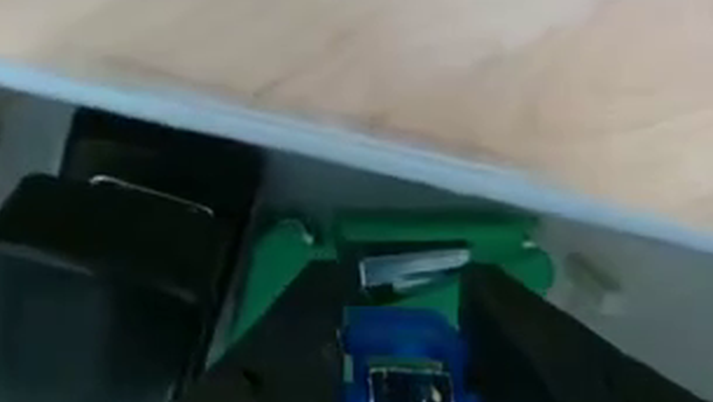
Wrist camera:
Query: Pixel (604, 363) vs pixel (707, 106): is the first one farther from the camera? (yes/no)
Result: no
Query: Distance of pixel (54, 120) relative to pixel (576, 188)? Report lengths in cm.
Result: 10.5 cm
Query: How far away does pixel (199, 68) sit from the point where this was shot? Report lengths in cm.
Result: 14.6 cm
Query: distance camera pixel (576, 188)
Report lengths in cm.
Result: 16.0 cm
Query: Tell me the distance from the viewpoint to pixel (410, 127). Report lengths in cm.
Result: 15.3 cm
